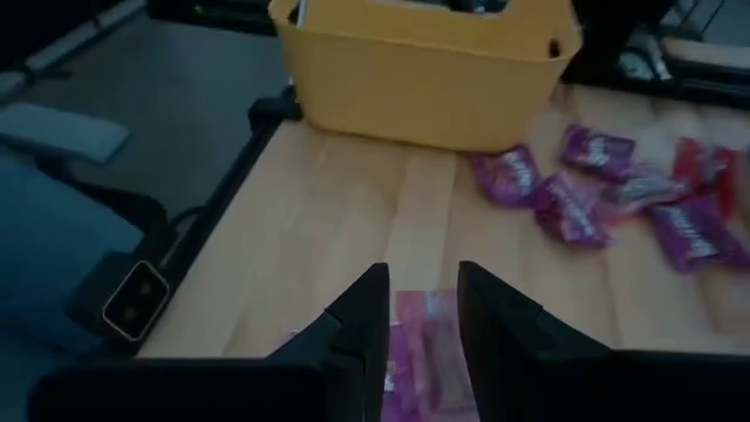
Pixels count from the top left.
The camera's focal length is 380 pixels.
The yellow bin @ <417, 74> — how far ahead of the fingertips along the approach axis?
Options: 15.8 cm | 9.9 cm | 6.2 cm | 25.1 cm
Answer: 25.1 cm
The purple packet @ <506, 170> — how far ahead of the fingertips along the approach axis?
Options: 26.1 cm | 38.7 cm
Answer: 26.1 cm
The pale pink packet @ <425, 308> — how far ahead of the fingertips along the approach axis?
Options: 5.5 cm | 14.5 cm | 8.9 cm | 3.4 cm
Answer: 14.5 cm
The magenta packet @ <699, 244> — how far ahead of the fingertips along the approach axis?
Options: 19.6 cm | 10.5 cm | 5.6 cm
Answer: 19.6 cm
